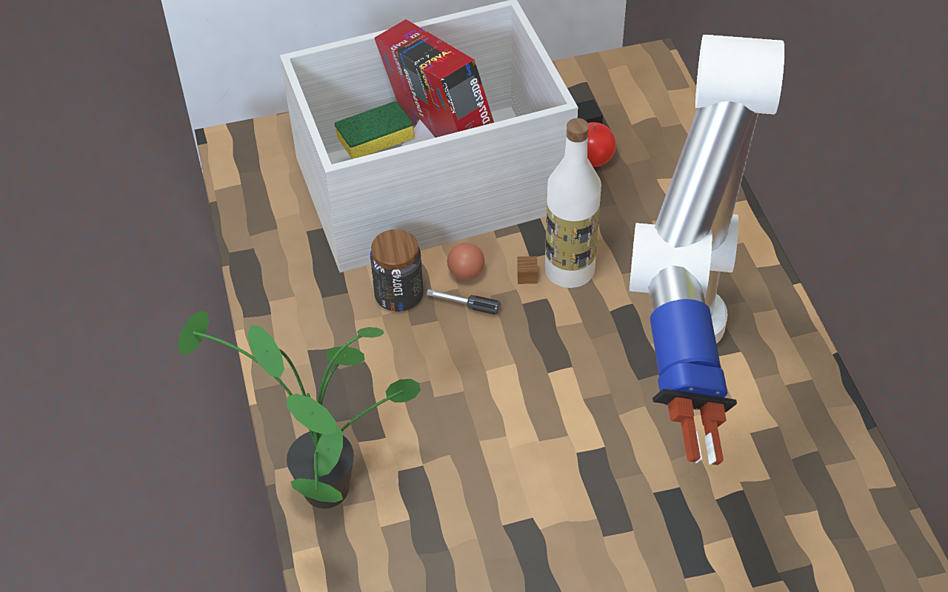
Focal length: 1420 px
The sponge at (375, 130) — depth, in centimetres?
216 cm.

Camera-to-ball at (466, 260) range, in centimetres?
211 cm.

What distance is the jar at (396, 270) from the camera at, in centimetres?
204 cm.

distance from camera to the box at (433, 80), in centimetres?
205 cm.

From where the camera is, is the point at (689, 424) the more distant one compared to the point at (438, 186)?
No.

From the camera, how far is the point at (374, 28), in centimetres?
263 cm.

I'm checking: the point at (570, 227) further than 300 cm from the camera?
No.

